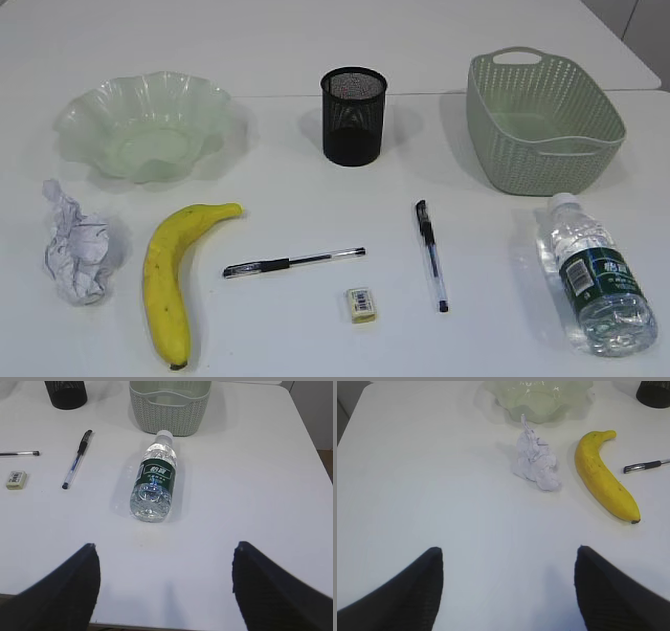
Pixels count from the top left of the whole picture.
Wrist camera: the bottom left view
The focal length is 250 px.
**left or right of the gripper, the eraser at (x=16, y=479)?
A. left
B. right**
A.

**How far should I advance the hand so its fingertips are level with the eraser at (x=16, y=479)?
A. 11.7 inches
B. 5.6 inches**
A.

